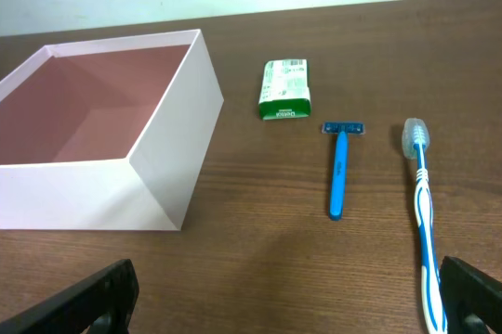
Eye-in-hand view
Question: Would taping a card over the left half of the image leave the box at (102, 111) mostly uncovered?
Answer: no

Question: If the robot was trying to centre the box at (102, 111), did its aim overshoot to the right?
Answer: yes

